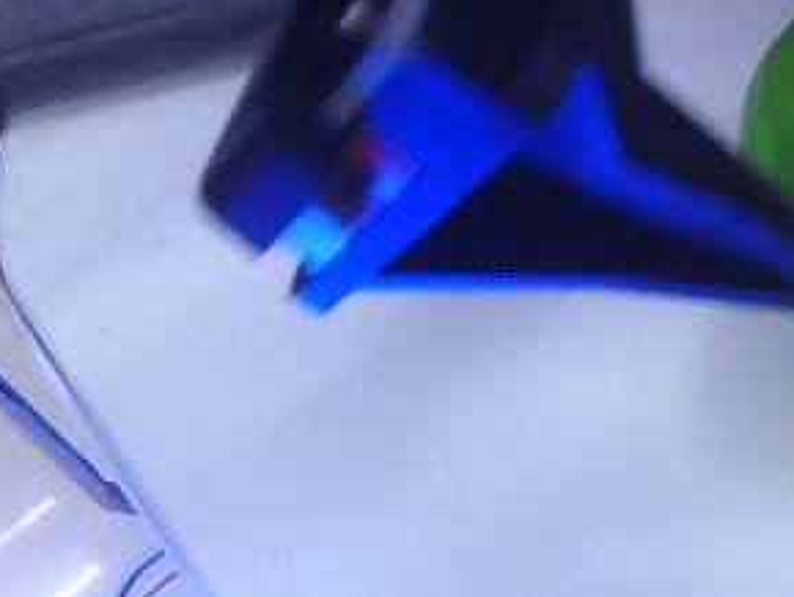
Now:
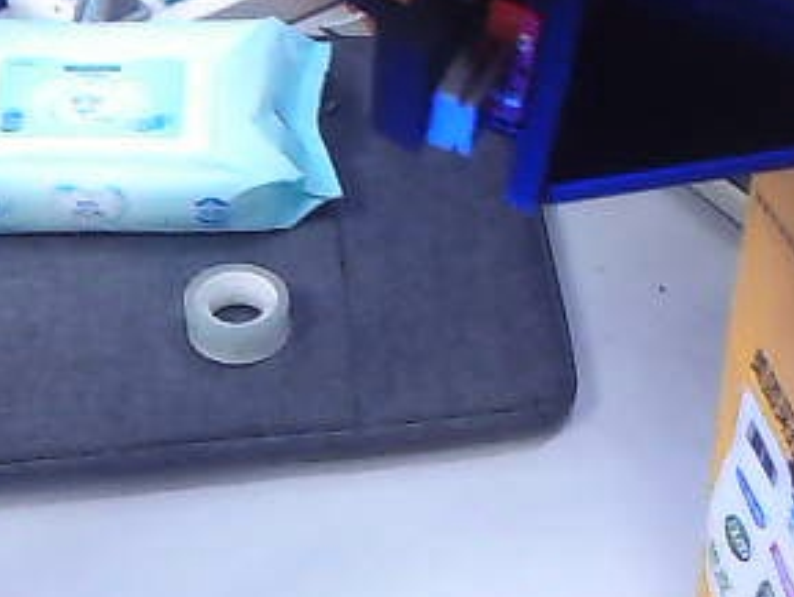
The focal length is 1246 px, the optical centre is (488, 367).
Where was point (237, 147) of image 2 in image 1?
out of view
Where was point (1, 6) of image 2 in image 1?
out of view
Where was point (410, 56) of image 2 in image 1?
moved
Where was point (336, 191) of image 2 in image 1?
out of view
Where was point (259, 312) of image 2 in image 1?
out of view
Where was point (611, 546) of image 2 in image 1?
out of view
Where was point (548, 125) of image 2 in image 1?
moved
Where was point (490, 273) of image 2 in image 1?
out of view
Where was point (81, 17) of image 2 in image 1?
out of view
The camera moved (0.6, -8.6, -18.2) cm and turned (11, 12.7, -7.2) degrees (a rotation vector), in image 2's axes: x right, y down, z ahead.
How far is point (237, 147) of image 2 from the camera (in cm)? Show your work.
Match in image 1: out of view, so can't triangulate
Depth by eye ~ 59.3 cm
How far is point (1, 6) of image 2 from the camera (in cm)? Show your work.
Match in image 1: out of view, so can't triangulate
Depth by eye ~ 74.9 cm
